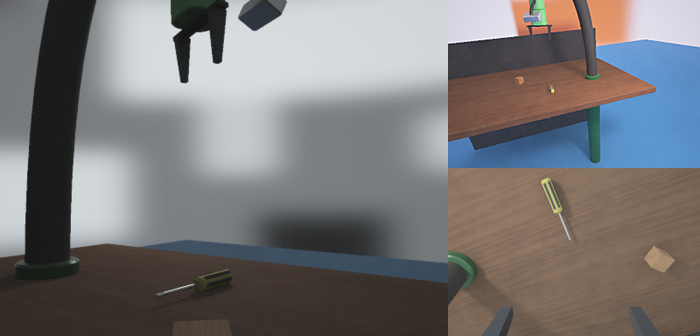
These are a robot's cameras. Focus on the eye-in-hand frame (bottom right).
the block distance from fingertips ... 31.4 cm
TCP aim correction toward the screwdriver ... left: 2.9 cm, up: 2.2 cm
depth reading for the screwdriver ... 32.0 cm
